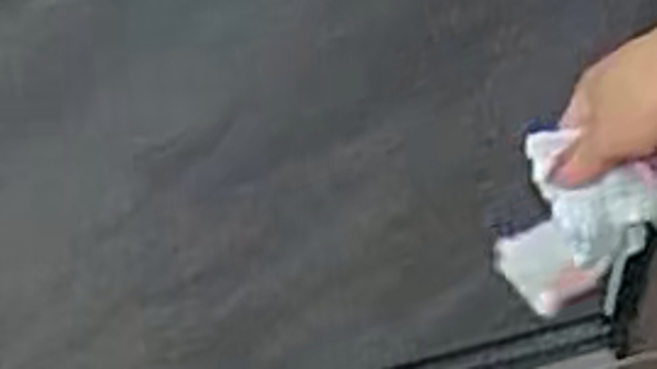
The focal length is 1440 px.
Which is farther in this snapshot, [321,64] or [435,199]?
[435,199]

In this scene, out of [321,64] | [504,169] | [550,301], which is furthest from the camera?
[504,169]

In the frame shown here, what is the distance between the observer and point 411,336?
4.346 ft

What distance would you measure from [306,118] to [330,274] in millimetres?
208

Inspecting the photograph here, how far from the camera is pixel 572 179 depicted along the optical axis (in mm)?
743

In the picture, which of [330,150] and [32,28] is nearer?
[32,28]

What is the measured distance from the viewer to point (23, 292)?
3.753 feet

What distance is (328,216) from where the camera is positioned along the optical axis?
118.5cm

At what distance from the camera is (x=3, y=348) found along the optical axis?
1185mm

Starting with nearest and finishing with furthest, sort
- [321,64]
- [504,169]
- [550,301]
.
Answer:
[550,301] → [321,64] → [504,169]

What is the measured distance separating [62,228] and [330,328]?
0.973 ft

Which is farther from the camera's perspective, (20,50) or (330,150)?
(330,150)

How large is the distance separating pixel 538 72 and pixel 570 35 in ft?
0.132

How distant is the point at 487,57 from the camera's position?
3.550 ft

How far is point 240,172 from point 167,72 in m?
0.151

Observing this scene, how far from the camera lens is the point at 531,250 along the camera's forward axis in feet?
2.808

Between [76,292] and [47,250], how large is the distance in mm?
60

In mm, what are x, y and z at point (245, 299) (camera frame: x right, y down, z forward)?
(-71, 98, 1233)

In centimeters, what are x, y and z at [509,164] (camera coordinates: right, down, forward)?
(15.0, -1.6, 119.4)

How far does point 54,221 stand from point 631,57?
55.0cm

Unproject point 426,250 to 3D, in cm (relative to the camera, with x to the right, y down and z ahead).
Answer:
(8.5, 5.8, 125.6)

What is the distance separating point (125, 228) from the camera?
1119 millimetres

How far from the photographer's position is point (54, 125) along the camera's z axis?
3.276ft
